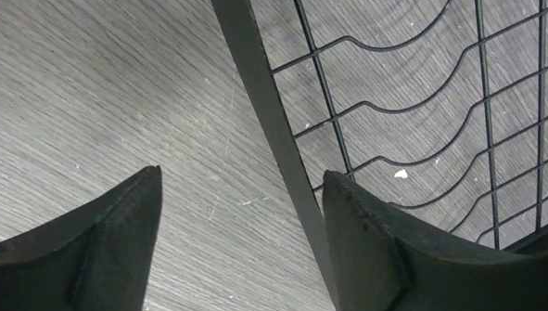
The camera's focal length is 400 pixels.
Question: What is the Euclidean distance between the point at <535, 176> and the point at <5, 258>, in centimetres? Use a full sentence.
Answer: From the point at <535, 176> to the point at <5, 258> it is 35.3 centimetres.

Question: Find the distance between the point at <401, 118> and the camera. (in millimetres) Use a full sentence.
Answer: Relative to the camera, the point at <401, 118> sits at a depth of 246 millimetres.

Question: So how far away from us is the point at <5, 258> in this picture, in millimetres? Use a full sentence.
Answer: The z-distance from the camera to the point at <5, 258> is 66 millimetres.

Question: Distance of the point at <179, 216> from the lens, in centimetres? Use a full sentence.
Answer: Seen from the camera, the point at <179, 216> lies at a depth of 22.2 centimetres.

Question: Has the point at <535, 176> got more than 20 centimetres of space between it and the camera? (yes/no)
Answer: Yes

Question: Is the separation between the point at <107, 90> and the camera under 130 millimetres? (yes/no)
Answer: No

